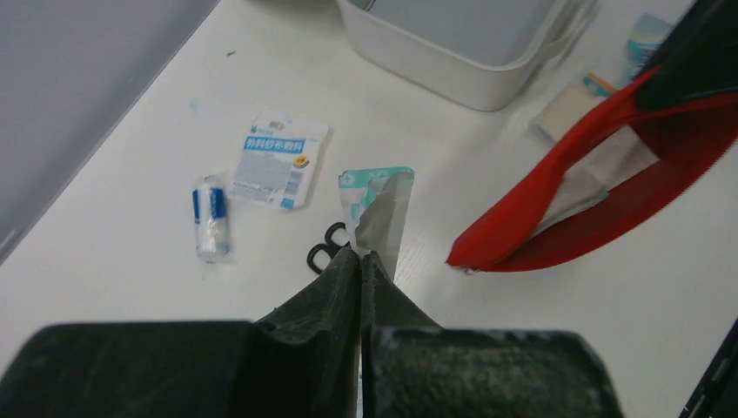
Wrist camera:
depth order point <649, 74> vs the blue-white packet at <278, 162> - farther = blue-white packet at <278, 162>
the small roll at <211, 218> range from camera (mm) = 419
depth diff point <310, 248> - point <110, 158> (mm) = -66
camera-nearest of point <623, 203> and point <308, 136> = point <623, 203>
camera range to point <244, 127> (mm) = 468
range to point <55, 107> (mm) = 449
